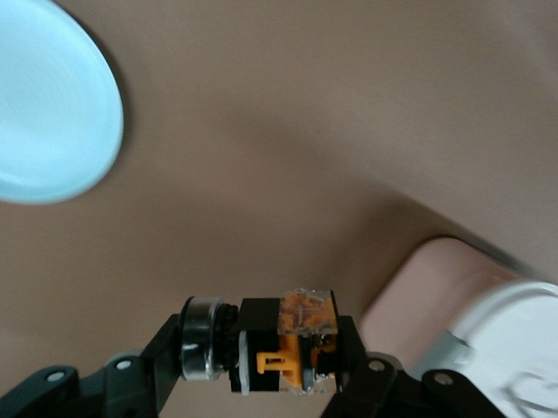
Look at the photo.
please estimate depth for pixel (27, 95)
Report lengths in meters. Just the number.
0.298
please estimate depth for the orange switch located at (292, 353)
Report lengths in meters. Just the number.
0.130
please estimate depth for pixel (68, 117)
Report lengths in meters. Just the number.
0.311
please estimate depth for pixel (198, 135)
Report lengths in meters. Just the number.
0.343
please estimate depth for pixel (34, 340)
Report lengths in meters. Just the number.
0.410
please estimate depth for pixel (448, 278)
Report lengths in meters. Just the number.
0.371
